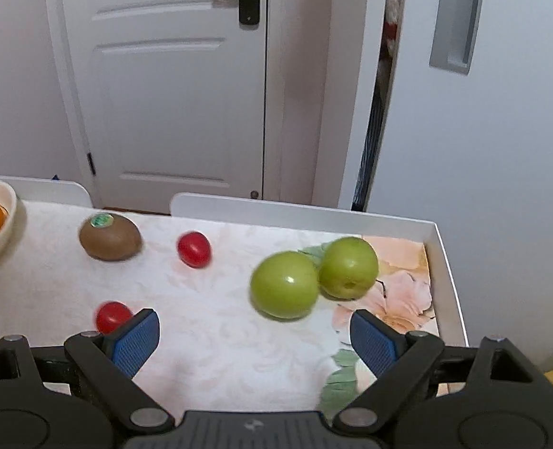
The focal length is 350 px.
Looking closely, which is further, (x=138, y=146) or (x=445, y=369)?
(x=138, y=146)

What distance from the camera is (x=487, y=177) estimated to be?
36.5 centimetres

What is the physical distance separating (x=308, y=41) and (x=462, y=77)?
798mm

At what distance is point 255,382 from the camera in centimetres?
23.4

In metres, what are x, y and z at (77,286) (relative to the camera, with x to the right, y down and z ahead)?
(-0.181, 0.057, 0.285)

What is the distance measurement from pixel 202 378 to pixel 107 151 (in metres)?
1.317

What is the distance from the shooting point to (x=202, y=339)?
259 millimetres

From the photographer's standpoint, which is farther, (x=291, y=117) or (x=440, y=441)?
(x=291, y=117)

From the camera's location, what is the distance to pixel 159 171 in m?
1.361

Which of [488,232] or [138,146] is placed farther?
[138,146]

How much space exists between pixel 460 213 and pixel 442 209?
0.092 feet

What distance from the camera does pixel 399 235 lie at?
33.9 centimetres

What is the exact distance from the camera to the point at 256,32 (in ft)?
3.201

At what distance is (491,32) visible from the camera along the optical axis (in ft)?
0.860

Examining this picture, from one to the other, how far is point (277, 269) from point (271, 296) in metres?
0.021

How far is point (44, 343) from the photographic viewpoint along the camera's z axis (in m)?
0.236

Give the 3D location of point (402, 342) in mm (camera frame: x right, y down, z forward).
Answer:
(38, 35, 98)

